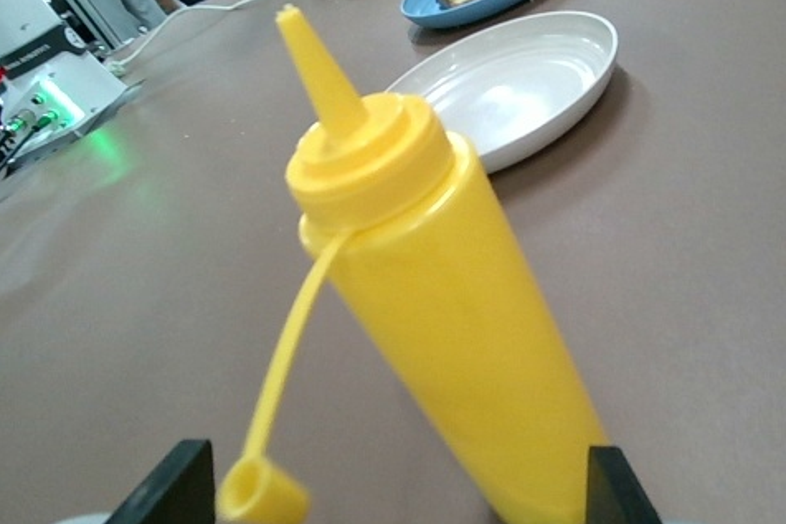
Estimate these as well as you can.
The correct sideways move for the gripper to line up with the cream plate seen at x=502, y=88 is to the right.
Toward the bottle seen at x=445, y=321, the cream plate seen at x=502, y=88 must move in the image in this vertical direction: down.
Compared with the cream plate seen at x=502, y=88, the bottle seen at x=445, y=321 is, in distance from the camera, closer.
